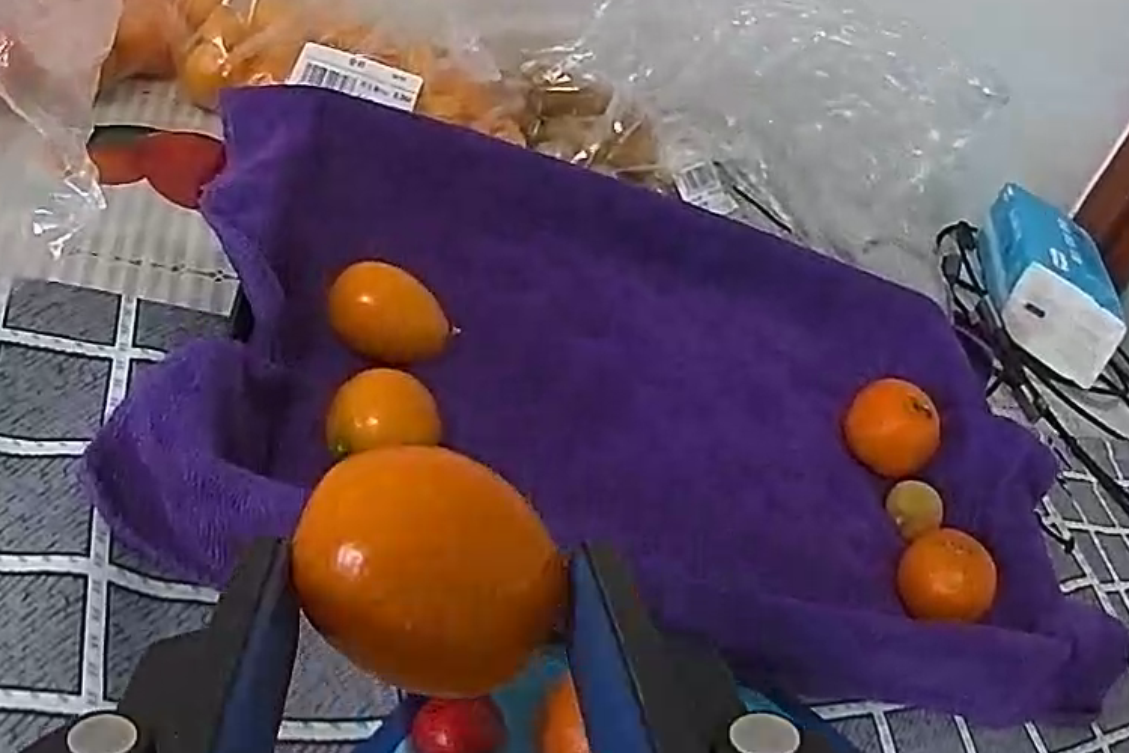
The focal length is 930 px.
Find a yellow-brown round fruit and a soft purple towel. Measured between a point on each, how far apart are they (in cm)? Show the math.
Yellow-brown round fruit: pixel (431, 574), depth ~ 10.7 cm
Soft purple towel: pixel (657, 363), depth ~ 36.3 cm
Gap in the image plane ~ 9.2 cm
Depth gap = 36.3 - 10.7 = 25.6 cm
Distance = sqrt(gap in the image plane**2 + depth gap**2) = sqrt(9.2**2 + 25.6**2) = 27.2 cm
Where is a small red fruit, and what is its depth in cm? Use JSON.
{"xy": [456, 738], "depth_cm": 21.3}
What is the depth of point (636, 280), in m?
0.401
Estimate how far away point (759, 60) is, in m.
0.451
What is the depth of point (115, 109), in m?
0.388
